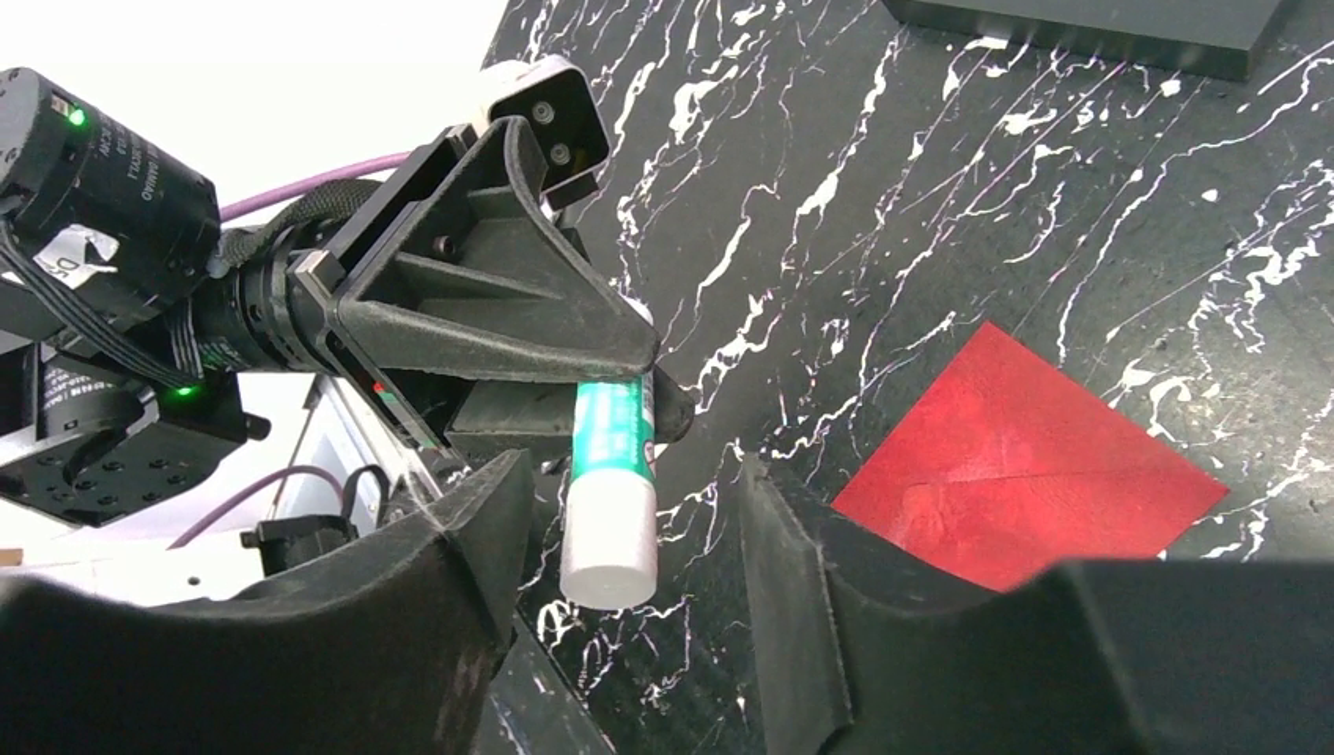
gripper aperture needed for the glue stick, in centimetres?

Somewhere near 1.8 cm.

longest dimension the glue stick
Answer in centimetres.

Around 5.2 cm, longest side.

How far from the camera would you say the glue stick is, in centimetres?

I'd estimate 13.4 cm.

